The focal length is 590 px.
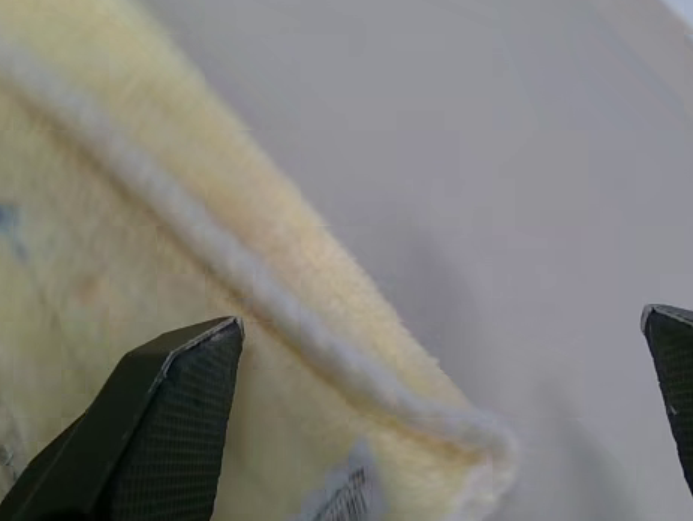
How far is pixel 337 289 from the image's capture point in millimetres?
122

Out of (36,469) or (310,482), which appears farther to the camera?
(310,482)

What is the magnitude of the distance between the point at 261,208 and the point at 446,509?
7.0cm

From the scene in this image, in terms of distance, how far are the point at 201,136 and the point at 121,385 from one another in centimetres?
7.1

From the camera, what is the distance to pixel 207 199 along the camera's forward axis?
0.116m

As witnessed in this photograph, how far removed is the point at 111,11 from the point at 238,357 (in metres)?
0.093

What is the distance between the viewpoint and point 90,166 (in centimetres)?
10.6

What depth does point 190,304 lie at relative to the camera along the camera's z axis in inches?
4.04

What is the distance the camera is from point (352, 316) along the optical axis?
0.382 ft

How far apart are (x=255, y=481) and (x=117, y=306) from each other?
0.037m

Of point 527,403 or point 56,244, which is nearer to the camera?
point 56,244

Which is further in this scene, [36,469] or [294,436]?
[294,436]

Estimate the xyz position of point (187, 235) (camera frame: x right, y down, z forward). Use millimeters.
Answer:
(-28, -4, 106)

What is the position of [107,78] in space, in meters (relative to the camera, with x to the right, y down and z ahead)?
(-0.049, -0.037, 0.128)

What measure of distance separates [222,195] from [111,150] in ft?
0.070

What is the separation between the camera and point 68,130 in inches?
4.34

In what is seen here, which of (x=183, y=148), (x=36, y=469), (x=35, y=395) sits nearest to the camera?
(x=36, y=469)

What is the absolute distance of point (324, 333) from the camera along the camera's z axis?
0.350 feet

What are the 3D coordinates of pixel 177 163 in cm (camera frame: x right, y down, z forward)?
(-3.2, -1.8, 11.7)

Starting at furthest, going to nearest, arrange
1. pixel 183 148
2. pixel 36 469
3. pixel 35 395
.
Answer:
pixel 183 148, pixel 35 395, pixel 36 469

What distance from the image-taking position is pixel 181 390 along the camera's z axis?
7.6 centimetres

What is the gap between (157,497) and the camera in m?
0.069

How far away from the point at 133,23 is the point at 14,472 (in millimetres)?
104
